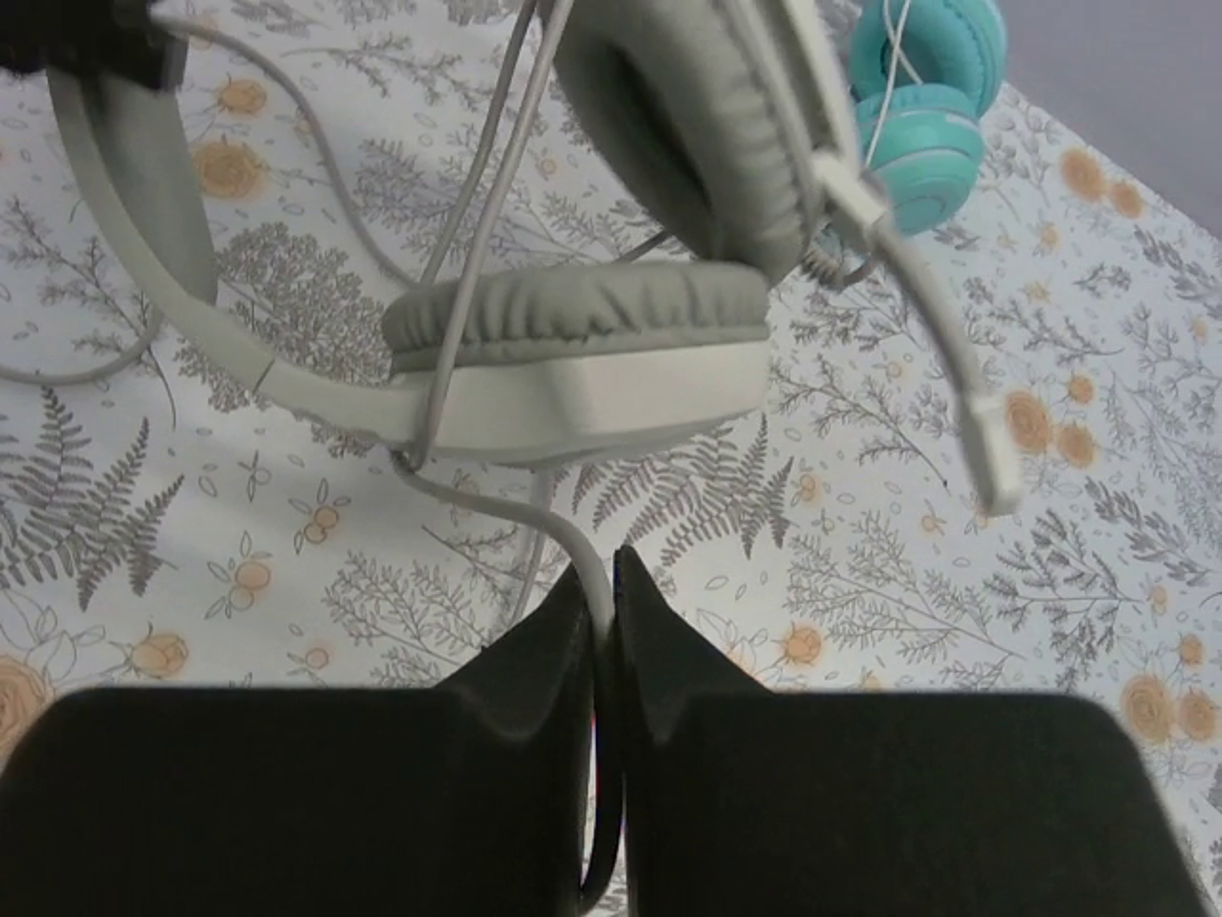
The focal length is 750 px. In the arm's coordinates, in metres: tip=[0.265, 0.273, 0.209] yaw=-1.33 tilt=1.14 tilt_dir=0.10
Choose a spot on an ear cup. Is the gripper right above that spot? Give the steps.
Ear cup: at (673, 94)
Going straight down, the gripper lands at: (478, 615)
Offset right in the image ~ 0.020 m
Offset up in the image ~ 0.124 m
Image right, in the arm's axes = (cos(yaw), sin(yaw)) = (cos(-1.33), sin(-1.33)) = (0.238, -0.971)
Image up, in the arm's axes = (-sin(yaw), cos(yaw)) = (0.971, 0.238)
Move = offset right * image right + offset up * image up = 0.020 * (0.238, -0.971) + 0.124 * (0.971, 0.238) = (0.125, 0.010) m
New position = tip + move = (0.265, 0.273) + (0.125, 0.010) = (0.390, 0.283) m
Length of the move = sqrt(0.125**2 + 0.010**2) = 0.125 m
Lined up (within 0.02 m)? 0.125 >= 0.02, so no
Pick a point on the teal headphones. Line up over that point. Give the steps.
Teal headphones: at (927, 148)
Going straight down, the gripper lands at: (478, 615)
Offset right in the image ~ 0.202 m
Offset up in the image ~ 0.230 m
Image right, in the arm's axes = (cos(yaw), sin(yaw)) = (cos(-1.33), sin(-1.33)) = (0.238, -0.971)
Image up, in the arm's axes = (-sin(yaw), cos(yaw)) = (0.971, 0.238)
Move = offset right * image right + offset up * image up = 0.202 * (0.238, -0.971) + 0.230 * (0.971, 0.238) = (0.271, -0.141) m
New position = tip + move = (0.265, 0.273) + (0.271, -0.141) = (0.536, 0.132) m
Length of the move = sqrt(0.271**2 + (-0.141)**2) = 0.305 m
Lined up before moving (within 0.02 m)? 0.305 >= 0.02, so no
